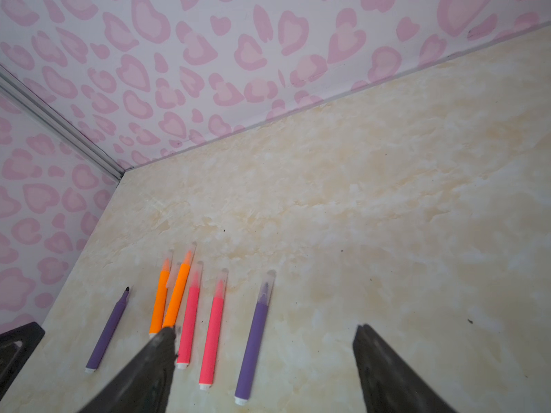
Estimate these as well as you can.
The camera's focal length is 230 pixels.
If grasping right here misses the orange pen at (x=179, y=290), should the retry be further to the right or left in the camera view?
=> left
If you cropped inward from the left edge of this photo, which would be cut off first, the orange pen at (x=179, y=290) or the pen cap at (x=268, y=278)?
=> the orange pen
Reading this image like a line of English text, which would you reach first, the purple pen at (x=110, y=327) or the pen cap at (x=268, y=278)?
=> the purple pen
